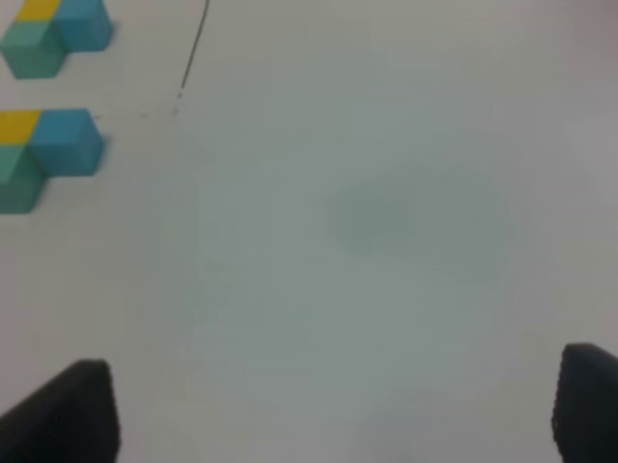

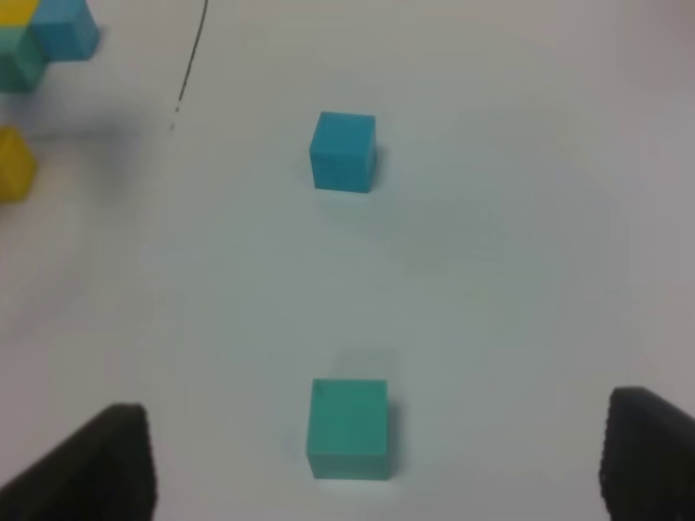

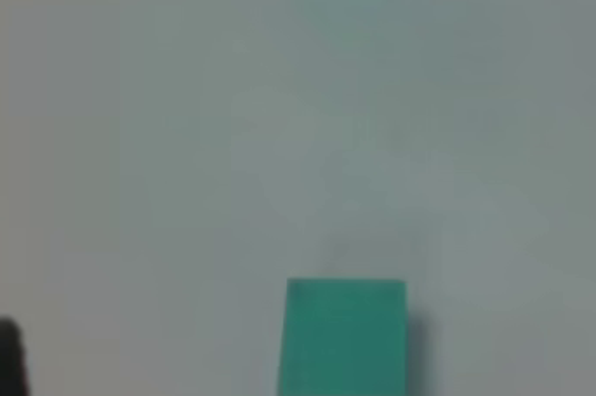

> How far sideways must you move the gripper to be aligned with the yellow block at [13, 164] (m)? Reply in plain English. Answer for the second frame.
In the left-right direction, the yellow block at [13, 164] is displaced from the claw by 0.215 m to the left.
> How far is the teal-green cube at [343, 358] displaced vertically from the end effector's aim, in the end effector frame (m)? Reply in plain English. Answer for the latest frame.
Viewed through the wrist-mounted camera, the teal-green cube at [343, 358] is displaced vertically from the gripper's boresight by 0.120 m down.
